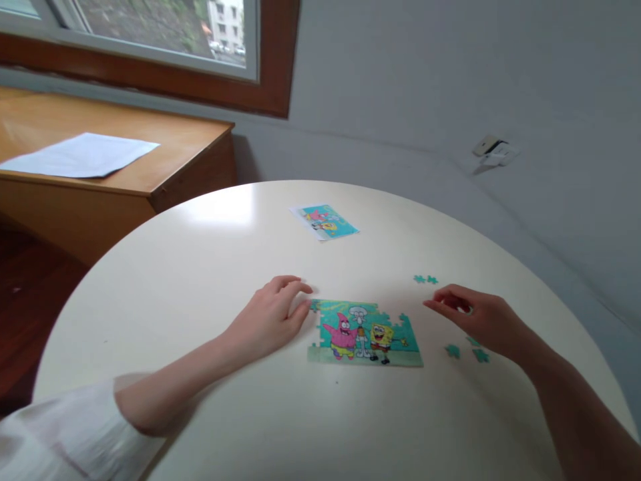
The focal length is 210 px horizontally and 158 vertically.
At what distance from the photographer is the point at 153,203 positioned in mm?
511

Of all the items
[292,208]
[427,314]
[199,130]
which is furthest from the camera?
[199,130]

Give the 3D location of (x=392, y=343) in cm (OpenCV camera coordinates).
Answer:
(9.6, 18.3, 28.6)

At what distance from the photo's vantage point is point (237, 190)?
1.681 feet

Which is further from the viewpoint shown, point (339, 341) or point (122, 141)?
point (122, 141)

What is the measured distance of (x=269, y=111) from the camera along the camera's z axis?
0.960 metres

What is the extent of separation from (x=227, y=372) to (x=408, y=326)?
24.4 centimetres

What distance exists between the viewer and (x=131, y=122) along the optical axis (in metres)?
0.770

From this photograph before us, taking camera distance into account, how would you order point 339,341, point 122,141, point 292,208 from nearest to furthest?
point 339,341
point 292,208
point 122,141

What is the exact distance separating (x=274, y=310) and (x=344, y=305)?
12.9 centimetres

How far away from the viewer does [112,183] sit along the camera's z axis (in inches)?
18.62

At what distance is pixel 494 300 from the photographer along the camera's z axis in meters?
0.243

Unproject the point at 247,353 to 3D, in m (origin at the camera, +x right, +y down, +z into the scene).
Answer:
(-0.067, 0.139, 0.193)

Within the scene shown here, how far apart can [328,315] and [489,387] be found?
223mm

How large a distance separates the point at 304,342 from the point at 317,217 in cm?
31.6

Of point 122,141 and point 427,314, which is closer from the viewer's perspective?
point 427,314

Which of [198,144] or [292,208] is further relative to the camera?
[198,144]

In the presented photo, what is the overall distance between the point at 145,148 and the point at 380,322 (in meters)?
0.837

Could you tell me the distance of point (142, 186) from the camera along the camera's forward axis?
1.576 ft

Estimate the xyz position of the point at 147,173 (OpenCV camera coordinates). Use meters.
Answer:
(-0.434, -0.225, 0.524)

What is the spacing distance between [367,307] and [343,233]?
19.9cm

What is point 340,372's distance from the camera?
24.6 cm

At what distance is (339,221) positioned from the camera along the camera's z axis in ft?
1.560
